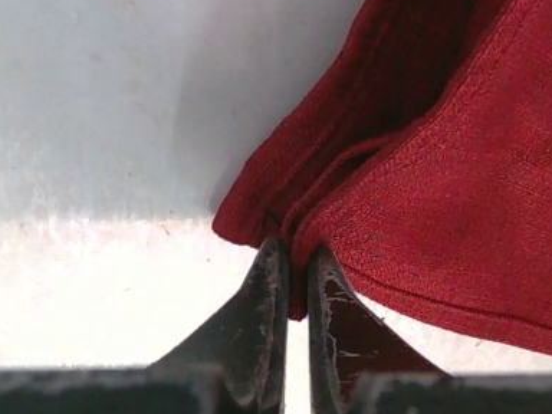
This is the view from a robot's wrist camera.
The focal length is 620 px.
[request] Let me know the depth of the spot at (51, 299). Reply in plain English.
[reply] 15.3 cm, roughly.
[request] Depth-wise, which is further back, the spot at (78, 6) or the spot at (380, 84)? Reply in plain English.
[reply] The spot at (380, 84) is the more distant one.
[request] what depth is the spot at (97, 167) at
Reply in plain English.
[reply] It's roughly 13.6 cm from the lens.
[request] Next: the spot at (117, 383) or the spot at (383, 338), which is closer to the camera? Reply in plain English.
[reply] It looks like the spot at (117, 383) is nearer.
